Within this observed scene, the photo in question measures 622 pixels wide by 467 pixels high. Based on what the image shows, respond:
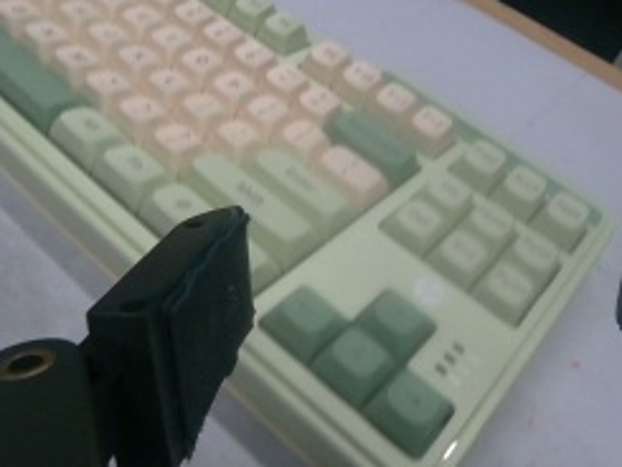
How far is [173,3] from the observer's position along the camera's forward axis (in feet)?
0.821

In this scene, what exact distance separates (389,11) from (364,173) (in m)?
0.228

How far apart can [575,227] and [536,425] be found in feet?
0.235

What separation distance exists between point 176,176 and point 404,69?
0.186 m

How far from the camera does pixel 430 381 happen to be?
0.501ft

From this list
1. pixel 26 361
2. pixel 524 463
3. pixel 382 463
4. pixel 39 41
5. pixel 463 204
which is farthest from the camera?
pixel 39 41

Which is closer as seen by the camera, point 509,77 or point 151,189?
point 151,189

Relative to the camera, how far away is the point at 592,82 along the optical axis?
1.207 feet

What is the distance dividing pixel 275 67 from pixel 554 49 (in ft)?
0.975

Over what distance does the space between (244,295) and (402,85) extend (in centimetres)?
18.1

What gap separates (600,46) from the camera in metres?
1.492

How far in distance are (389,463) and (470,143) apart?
0.141 m

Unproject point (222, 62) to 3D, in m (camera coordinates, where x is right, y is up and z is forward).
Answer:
(-0.035, 0.070, 0.229)

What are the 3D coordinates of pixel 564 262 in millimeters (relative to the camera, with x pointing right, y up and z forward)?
(93, -11, 190)

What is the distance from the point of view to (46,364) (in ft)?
0.221

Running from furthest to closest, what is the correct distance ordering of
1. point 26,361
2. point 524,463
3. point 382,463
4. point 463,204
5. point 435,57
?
1. point 435,57
2. point 463,204
3. point 524,463
4. point 382,463
5. point 26,361

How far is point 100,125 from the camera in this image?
19.3 centimetres

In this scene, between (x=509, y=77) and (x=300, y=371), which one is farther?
(x=509, y=77)

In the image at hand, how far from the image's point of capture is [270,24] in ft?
0.813

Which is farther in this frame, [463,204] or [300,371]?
[463,204]

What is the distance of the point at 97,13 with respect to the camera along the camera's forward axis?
23.7cm

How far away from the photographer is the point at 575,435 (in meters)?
0.174

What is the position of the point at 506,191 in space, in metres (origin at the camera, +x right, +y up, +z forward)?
(0.075, 0.016, 0.201)
